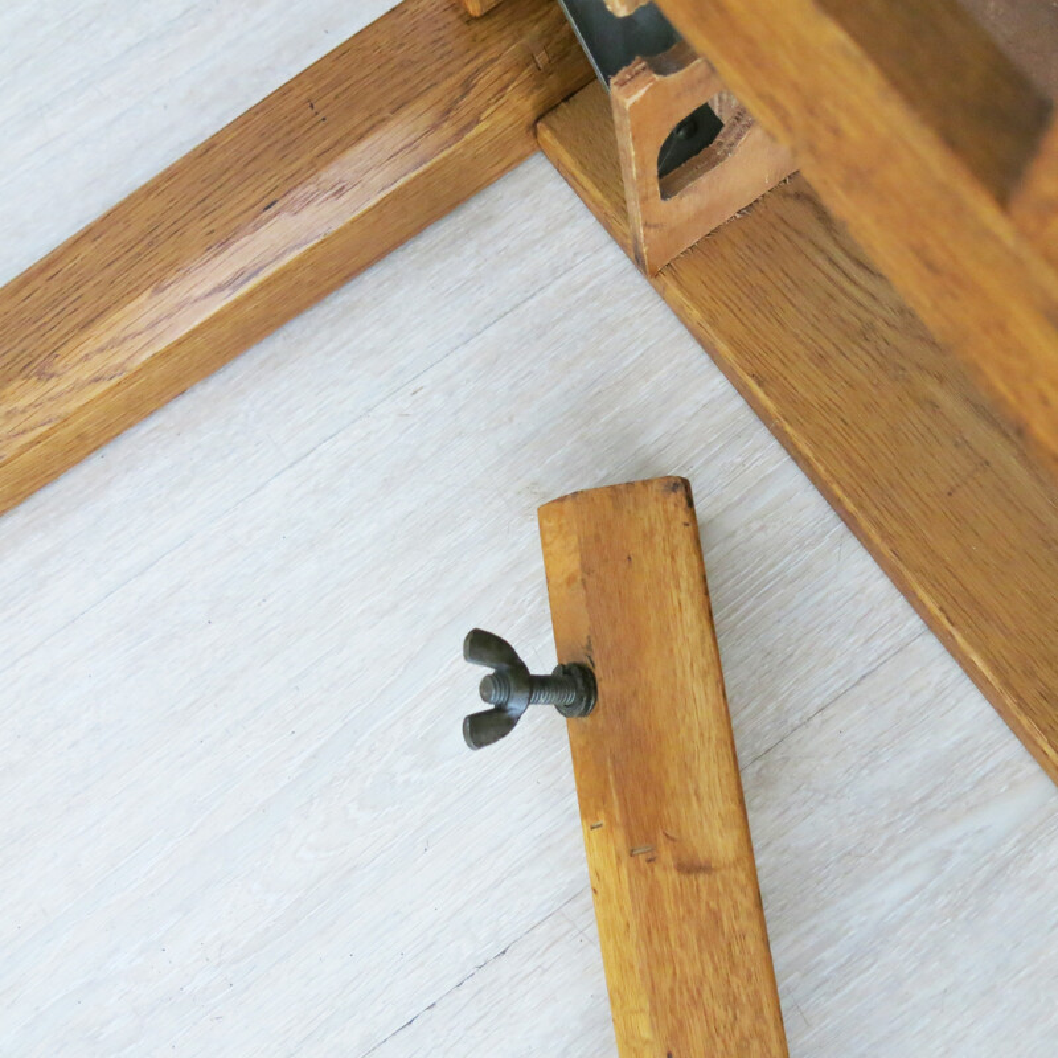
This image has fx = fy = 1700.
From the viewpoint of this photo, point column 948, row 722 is 0.56 m away.
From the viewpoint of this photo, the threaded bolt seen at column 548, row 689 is 0.50 m away.
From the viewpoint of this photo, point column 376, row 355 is 0.61 m away.
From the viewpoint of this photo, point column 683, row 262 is 0.58 m away.
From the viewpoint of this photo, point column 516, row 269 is 0.61 m away.
